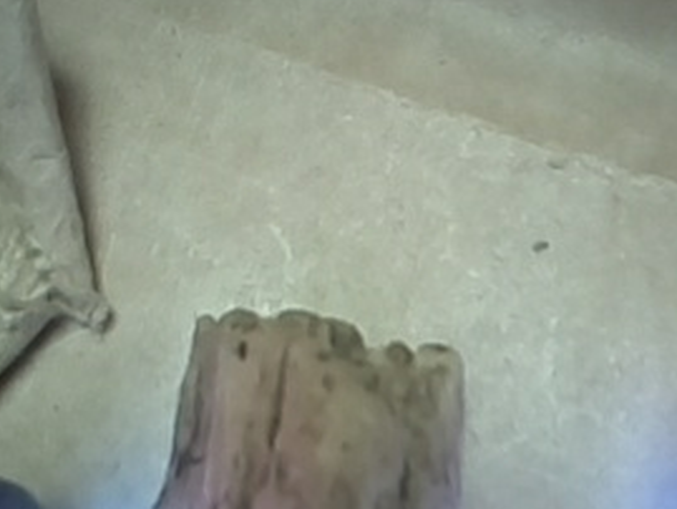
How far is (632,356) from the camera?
6.8 centimetres

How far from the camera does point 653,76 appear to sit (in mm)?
73

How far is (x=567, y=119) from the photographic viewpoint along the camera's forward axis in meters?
0.07

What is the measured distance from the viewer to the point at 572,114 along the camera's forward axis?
0.240 feet

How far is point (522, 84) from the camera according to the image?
7.4cm

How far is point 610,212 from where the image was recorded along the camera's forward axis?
7.1cm
